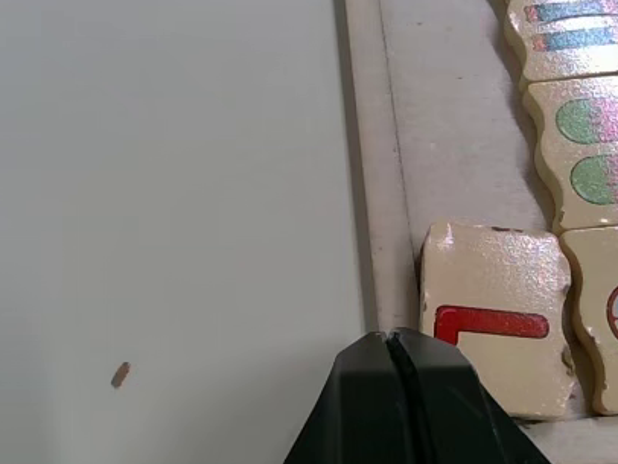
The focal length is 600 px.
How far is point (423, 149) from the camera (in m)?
0.129
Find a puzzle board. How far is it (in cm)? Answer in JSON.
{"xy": [446, 133], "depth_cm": 13.0}
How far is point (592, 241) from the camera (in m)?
0.116
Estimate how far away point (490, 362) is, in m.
0.110
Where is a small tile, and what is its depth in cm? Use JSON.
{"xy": [493, 282], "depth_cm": 11.5}
